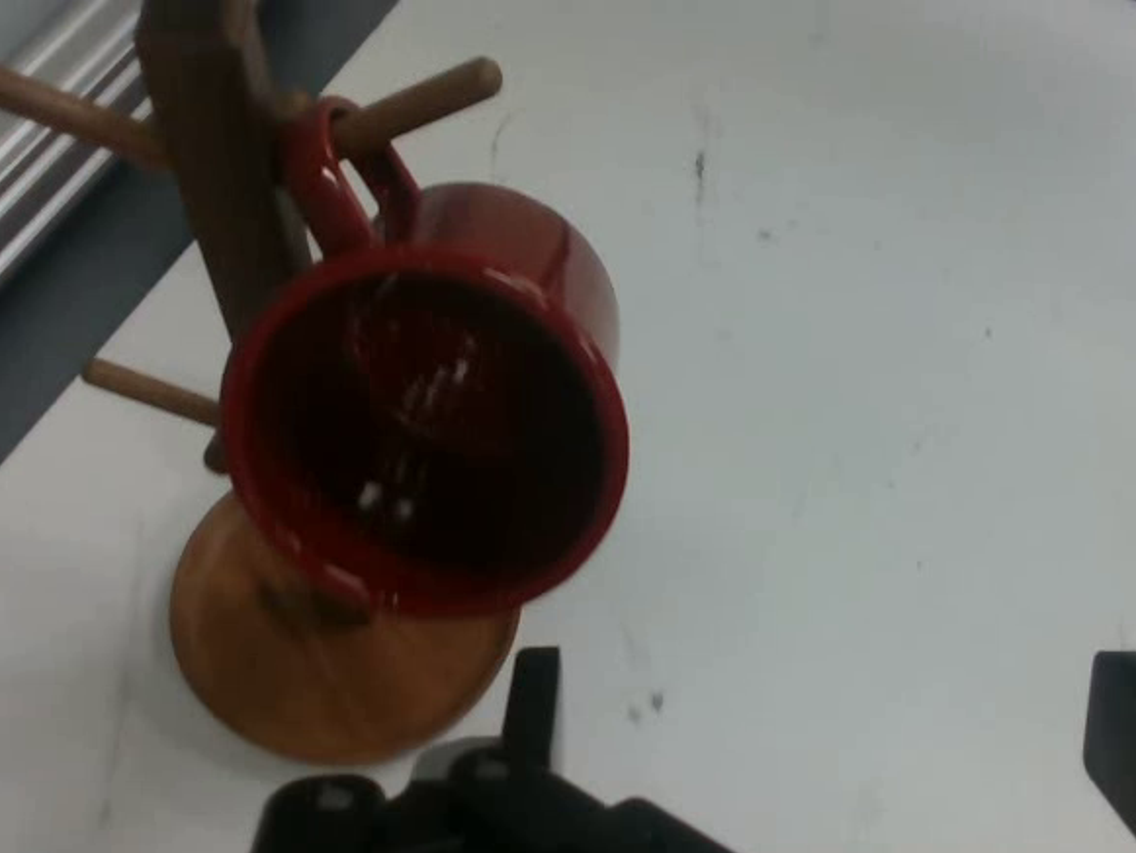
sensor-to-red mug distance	36.3 centimetres
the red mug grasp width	9.0 centimetres
